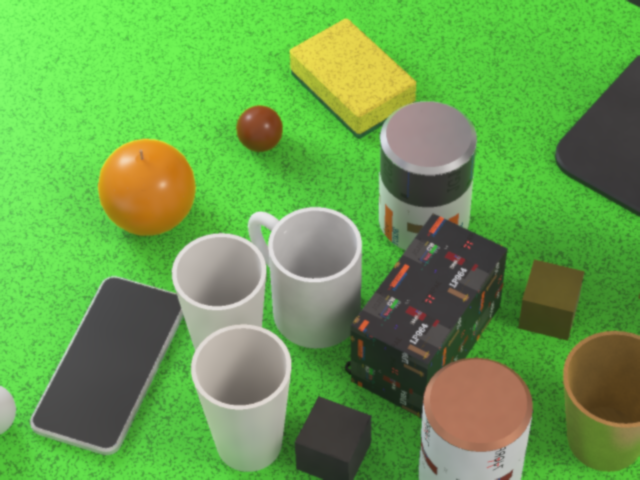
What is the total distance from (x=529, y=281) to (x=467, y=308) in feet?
0.264

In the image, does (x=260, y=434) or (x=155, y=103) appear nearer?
(x=260, y=434)

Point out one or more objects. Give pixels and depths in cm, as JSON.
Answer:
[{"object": "box", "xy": [426, 312], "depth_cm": 117.0}, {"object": "can", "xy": [475, 422], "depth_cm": 107.9}]

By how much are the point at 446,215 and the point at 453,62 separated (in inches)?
8.57

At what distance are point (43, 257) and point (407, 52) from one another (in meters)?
0.376

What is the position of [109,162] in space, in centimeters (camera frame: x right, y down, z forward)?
(-16.8, -6.2, 128.1)

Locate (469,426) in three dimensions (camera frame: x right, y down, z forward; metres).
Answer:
(0.100, 0.125, 1.077)

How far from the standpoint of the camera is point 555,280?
4.046 feet

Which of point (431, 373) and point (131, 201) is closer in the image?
point (431, 373)

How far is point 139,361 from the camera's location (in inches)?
48.54

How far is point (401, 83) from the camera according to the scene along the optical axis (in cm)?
136.9

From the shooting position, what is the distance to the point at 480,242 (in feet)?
3.961

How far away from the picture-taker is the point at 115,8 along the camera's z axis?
57.98 inches

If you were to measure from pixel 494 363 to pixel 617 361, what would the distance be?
0.377ft

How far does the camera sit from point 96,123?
138.9 centimetres

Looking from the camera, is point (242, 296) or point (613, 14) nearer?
point (242, 296)

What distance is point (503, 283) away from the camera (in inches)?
50.43

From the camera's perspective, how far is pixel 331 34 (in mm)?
1405
